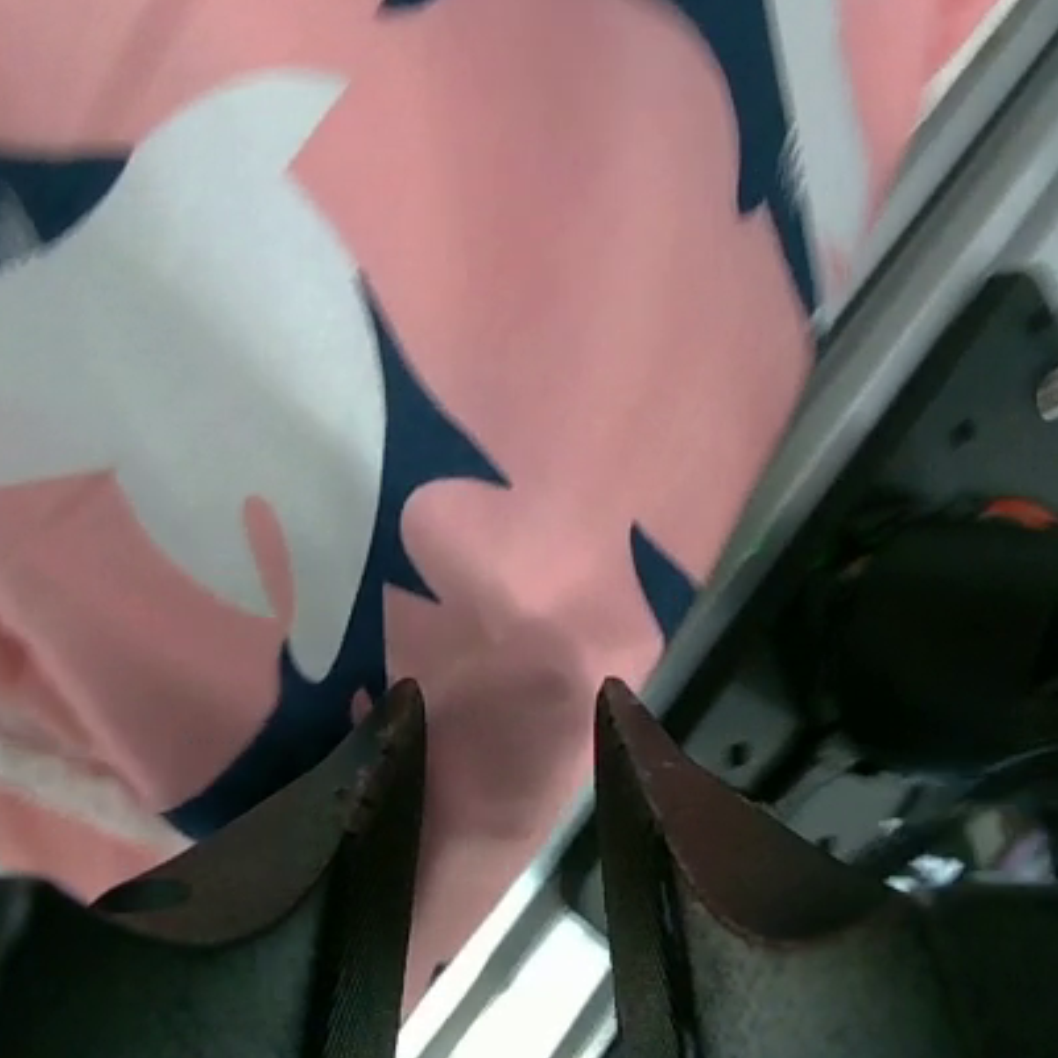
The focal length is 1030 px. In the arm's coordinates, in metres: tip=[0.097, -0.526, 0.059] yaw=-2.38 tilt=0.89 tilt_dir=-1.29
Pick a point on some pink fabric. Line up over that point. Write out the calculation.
Pink fabric: pixel (19, 660)
Spot straight below the gripper: (462, 688)
Error right in the picture ≈ -0.061 m
Error up in the picture ≈ 0.010 m
Picture right, in the arm's axes = (cos(yaw), sin(yaw)) = (cos(-2.38), sin(-2.38)) = (-0.724, -0.690)
Picture up, in the arm's axes = (-sin(yaw), cos(yaw)) = (0.690, -0.724)
Move = error right · picture right + error up · picture up = -0.061 · (-0.724, -0.690) + 0.010 · (0.690, -0.724) = (0.051, 0.035) m
Target = tip + move = (0.097, -0.526) + (0.051, 0.035) = (0.148, -0.491) m
Length of the move = √(0.051² + 0.035²) = 0.062 m
Already lined up (within 0.02 m)? 0.062 ≥ 0.02, so no
